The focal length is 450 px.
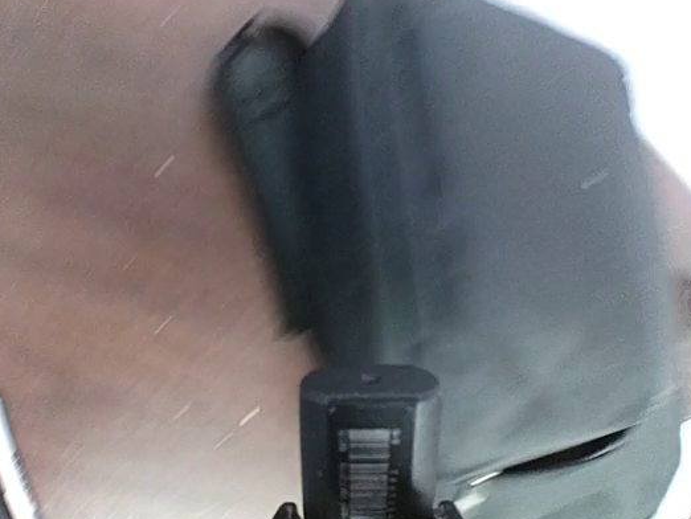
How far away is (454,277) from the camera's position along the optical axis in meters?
0.202

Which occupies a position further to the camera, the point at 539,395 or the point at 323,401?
the point at 539,395

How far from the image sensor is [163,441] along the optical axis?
0.223 meters

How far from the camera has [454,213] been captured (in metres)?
0.205

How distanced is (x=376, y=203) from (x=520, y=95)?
10.9 cm

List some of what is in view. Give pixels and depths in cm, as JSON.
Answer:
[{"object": "marker", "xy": [16, 477], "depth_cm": 17.9}]

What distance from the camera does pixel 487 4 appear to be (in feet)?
0.780

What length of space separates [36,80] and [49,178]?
0.069 meters

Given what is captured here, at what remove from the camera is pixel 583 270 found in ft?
0.719

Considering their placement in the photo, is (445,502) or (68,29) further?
(68,29)

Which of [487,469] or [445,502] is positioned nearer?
[445,502]

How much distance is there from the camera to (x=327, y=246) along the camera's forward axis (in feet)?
0.728

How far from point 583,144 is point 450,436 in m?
0.189

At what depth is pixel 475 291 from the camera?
0.202m

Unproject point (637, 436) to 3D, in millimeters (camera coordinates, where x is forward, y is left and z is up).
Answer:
(249, -206, -121)

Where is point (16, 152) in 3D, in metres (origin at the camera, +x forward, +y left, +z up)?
(0.211, 0.194, 0.067)

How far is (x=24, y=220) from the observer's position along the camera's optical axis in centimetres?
20.9

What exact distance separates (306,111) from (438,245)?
10.7 centimetres
